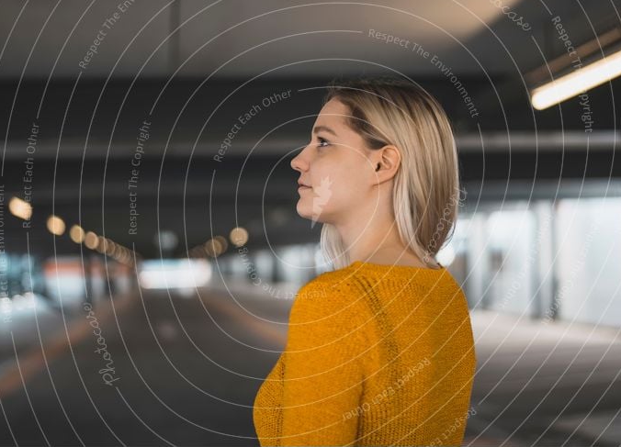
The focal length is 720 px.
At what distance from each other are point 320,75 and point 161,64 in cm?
126

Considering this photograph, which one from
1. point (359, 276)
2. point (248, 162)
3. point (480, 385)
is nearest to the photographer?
point (359, 276)

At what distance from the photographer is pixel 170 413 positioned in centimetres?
537

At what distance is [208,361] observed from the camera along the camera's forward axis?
8.63 meters

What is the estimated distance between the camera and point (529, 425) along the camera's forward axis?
510cm

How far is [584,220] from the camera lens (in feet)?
42.0

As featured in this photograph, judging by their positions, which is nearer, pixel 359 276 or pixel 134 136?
pixel 359 276

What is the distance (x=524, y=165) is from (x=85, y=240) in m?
20.4

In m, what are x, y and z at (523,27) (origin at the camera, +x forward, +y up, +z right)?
(3.99, 1.09, 1.18)

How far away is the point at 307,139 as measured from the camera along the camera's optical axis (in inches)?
307

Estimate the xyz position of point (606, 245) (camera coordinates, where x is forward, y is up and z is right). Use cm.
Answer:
(1208, -37, 499)

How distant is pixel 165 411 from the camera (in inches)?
214

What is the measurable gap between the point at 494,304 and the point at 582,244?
4615mm

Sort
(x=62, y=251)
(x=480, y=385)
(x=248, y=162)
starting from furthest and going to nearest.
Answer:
(x=62, y=251)
(x=248, y=162)
(x=480, y=385)

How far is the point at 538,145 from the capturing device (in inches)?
371

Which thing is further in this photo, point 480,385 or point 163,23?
point 480,385

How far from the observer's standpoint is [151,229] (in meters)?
27.7

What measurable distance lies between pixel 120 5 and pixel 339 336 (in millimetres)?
2887

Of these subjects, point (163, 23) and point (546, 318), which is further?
point (546, 318)

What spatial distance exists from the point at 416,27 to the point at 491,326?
11784 mm

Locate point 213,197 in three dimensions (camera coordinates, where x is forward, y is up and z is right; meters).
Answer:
(16.27, 0.58, -2.18)

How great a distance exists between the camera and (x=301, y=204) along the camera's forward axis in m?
1.27

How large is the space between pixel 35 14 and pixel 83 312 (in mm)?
17359
